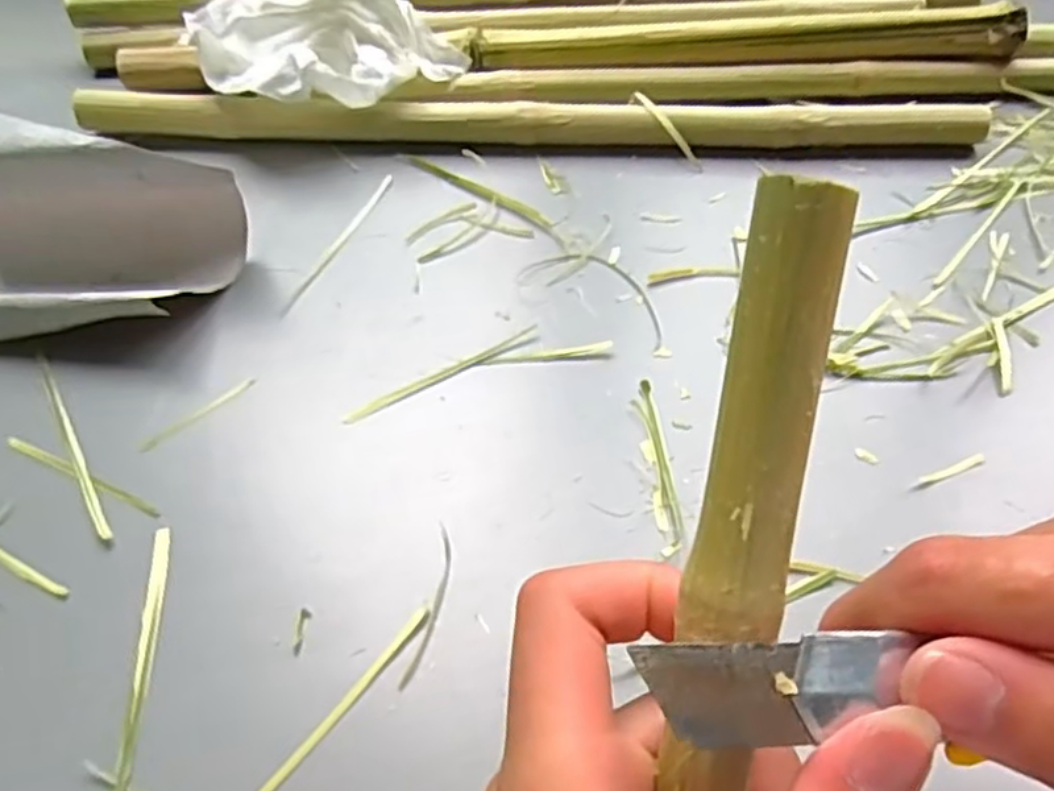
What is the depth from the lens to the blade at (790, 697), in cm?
14.7
